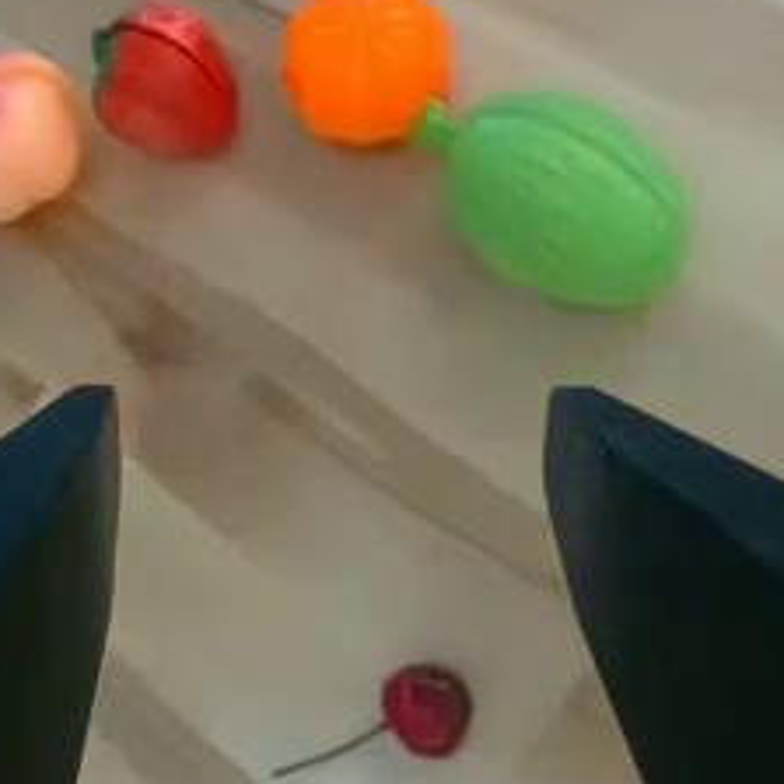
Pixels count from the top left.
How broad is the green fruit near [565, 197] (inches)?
~2.6 in
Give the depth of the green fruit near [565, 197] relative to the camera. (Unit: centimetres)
~28.9 cm
